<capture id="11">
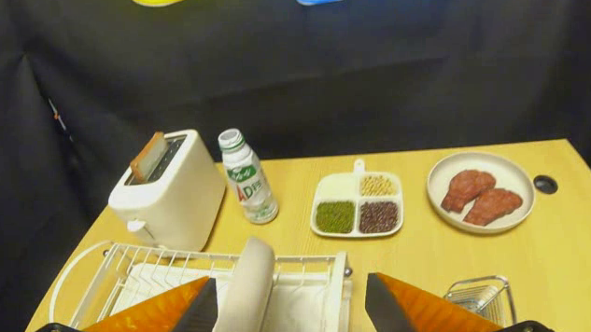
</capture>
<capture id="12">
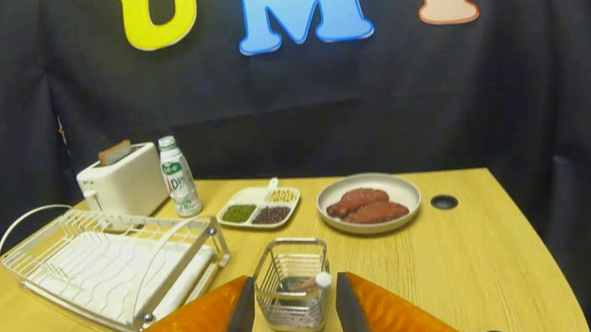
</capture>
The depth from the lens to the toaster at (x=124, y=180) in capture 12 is 580 mm.
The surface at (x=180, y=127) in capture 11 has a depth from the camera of 732 mm.
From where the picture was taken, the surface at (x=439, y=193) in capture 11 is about 501 mm away.
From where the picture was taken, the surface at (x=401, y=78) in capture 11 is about 598 mm away.
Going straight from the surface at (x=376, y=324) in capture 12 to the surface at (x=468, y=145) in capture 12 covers 772 mm.
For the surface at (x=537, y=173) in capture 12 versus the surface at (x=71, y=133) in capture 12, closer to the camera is the surface at (x=537, y=173) in capture 12.
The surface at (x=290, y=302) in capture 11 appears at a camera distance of 377 mm.
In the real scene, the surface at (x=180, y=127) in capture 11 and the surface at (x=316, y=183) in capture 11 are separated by 385 mm, point to point.
